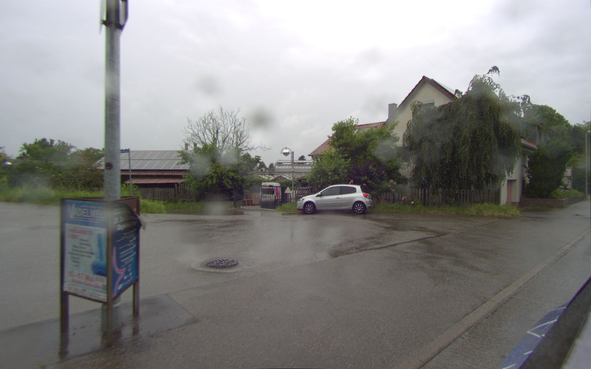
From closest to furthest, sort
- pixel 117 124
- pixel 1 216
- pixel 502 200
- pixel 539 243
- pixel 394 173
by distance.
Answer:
1. pixel 117 124
2. pixel 539 243
3. pixel 1 216
4. pixel 502 200
5. pixel 394 173

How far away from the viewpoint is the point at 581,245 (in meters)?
7.51

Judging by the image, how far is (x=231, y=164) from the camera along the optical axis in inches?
815

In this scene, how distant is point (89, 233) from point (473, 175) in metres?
16.4

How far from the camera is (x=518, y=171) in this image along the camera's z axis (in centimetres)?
1988

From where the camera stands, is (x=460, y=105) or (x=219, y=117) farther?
(x=219, y=117)

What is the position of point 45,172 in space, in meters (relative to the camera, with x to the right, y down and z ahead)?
(-19.44, -0.64, 24.16)

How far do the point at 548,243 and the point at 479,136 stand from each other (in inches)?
341

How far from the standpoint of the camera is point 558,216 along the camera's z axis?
14.4 meters

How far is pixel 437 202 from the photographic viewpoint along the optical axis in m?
17.1

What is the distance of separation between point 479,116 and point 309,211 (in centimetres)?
967

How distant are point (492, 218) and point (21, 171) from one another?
3360 cm

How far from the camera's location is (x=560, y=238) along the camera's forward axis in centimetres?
831

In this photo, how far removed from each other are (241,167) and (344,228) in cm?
1247

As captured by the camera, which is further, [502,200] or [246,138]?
[246,138]

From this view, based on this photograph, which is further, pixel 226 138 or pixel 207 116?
pixel 226 138

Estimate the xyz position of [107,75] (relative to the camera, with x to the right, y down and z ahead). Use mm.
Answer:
(-1763, -974, 2932)

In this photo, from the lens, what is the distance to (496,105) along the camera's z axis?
49.0 feet

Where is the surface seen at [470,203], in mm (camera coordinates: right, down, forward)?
(9803, 1165, 16761)

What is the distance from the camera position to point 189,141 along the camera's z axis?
101ft

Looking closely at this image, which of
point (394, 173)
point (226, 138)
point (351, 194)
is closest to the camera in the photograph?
point (351, 194)

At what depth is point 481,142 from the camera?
1507cm

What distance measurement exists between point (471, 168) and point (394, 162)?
408cm
